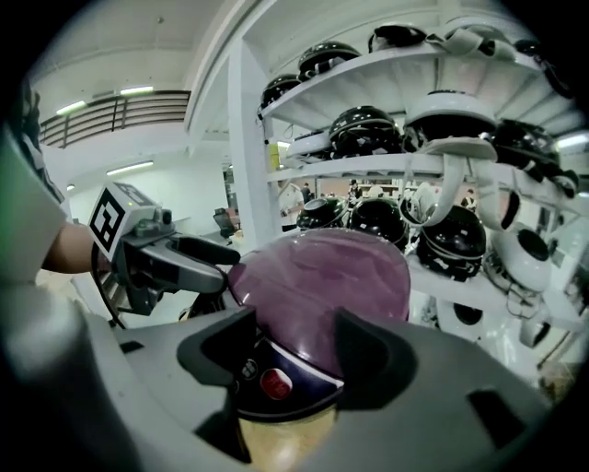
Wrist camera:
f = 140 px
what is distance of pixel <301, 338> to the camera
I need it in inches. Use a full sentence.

From the viewpoint of this photo, pixel <301, 338> is 3.6 in away.

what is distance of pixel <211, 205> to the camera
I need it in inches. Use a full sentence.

From the viewpoint of this photo, pixel <211, 205> is 146.1 in away.

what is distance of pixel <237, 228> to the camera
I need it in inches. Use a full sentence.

From the viewpoint of this photo, pixel <237, 228> is 153.9 in away.

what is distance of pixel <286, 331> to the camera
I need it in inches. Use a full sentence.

From the viewpoint of this photo, pixel <286, 331> is 3.8 in away.

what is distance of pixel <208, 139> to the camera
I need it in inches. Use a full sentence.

From the viewpoint of this photo, pixel <208, 139> is 92.0 in away.

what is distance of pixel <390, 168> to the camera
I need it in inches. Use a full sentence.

From the viewpoint of this photo, pixel <390, 168> is 14.9 in away.

